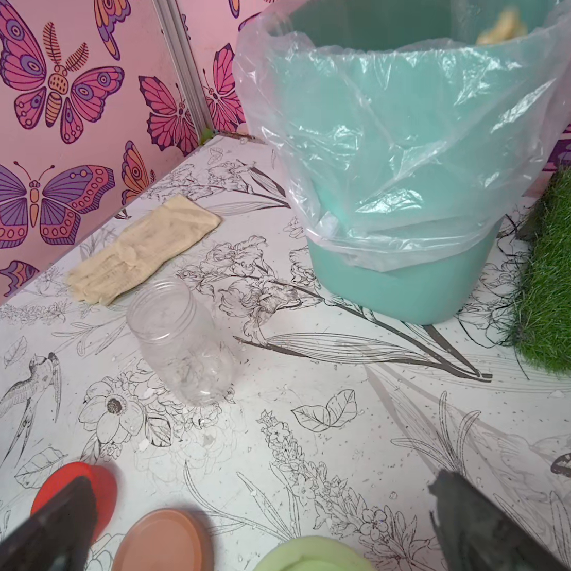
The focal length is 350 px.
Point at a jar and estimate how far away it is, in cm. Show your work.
Location: (188, 353)
Opposite edges: (148, 364), (213, 323)
Size in the image = √((213 − 148)² + (364 − 323)²) = 77 px
Physical size ≈ 6.7 cm
Distance from the camera = focal length × physical size ÷ size in the image = 350 × 6.7 ÷ 77 = 30.5 cm
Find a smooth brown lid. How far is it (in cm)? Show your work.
Location: (164, 559)
Opposite edges: (114, 560), (212, 560)
Size in the image = 212 − 114 = 98 px
Physical size ≈ 8.4 cm
Distance from the camera = focal length × physical size ÷ size in the image = 350 × 8.4 ÷ 98 = 30.0 cm
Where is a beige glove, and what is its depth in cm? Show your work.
Location: (177, 223)
Opposite edges: (75, 298), (199, 207)
Size in the image = √((199 − 75)² + (298 − 207)²) = 154 px
Physical size ≈ 24.4 cm
Distance from the camera = focal length × physical size ÷ size in the image = 350 × 24.4 ÷ 154 = 55.5 cm
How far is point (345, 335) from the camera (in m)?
0.400
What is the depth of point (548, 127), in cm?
21.1
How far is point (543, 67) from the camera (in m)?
0.180
